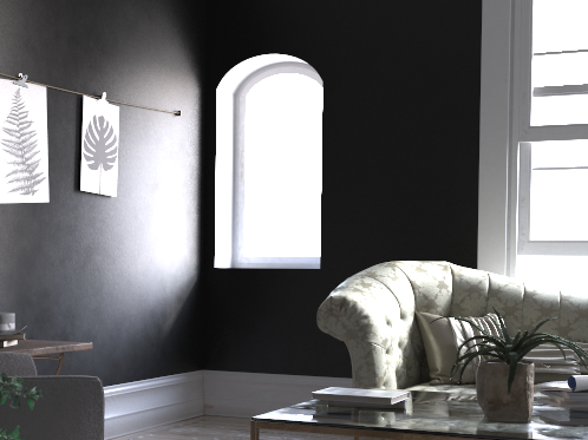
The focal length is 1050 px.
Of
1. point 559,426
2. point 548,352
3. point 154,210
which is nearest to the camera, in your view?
point 559,426

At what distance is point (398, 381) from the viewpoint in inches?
225

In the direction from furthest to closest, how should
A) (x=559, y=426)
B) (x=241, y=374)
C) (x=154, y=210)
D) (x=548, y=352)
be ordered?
(x=241, y=374), (x=154, y=210), (x=548, y=352), (x=559, y=426)

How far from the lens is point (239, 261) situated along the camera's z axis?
7913 millimetres

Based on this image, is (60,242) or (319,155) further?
(319,155)

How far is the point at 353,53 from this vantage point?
7.33 meters

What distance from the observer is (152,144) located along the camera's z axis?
7.03 metres

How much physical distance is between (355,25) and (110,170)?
6.70 ft

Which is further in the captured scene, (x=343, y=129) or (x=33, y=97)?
(x=343, y=129)

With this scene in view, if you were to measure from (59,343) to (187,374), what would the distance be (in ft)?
8.93

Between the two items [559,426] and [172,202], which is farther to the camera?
[172,202]

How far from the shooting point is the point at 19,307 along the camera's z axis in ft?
18.6

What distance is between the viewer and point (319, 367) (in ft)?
24.0

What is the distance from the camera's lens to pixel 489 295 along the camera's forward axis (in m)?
6.18

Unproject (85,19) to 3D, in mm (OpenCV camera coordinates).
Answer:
(-1247, -1195, 6319)

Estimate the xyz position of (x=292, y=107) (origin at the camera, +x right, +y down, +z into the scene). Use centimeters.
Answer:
(-2, -83, 785)

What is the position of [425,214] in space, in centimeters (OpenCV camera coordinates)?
(88, -4, 707)

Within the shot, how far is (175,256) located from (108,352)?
105 centimetres

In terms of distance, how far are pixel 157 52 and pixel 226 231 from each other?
1470 millimetres

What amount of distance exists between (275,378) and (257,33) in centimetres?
247

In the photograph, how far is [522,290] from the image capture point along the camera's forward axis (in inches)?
243

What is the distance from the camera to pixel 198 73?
25.1 feet

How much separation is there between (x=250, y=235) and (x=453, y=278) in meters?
2.14
